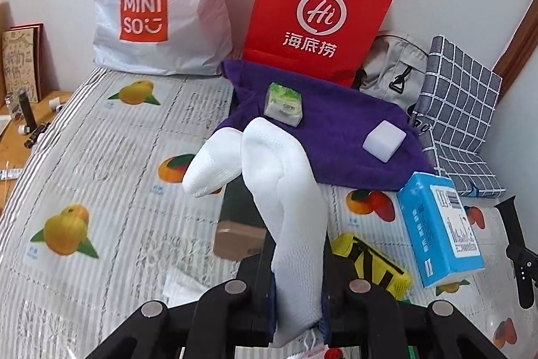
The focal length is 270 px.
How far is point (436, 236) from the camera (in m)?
0.30
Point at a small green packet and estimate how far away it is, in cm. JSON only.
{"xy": [284, 104], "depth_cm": 39.5}
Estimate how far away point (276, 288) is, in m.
0.08
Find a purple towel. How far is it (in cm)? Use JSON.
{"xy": [335, 141], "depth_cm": 42.9}
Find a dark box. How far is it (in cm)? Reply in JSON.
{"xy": [240, 217], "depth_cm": 22.7}
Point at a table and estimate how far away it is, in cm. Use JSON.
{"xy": [92, 194], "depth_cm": 24.2}
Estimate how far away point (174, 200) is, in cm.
28.0
